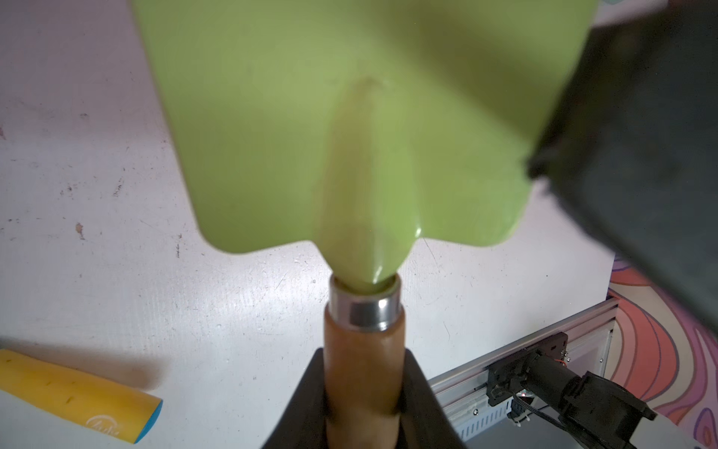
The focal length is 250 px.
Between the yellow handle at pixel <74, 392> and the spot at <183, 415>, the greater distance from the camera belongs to the spot at <183, 415>.
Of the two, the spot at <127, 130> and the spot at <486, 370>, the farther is the spot at <486, 370>.
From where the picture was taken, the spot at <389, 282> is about 6.8 centimeters away.
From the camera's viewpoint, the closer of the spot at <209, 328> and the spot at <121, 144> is the spot at <121, 144>.
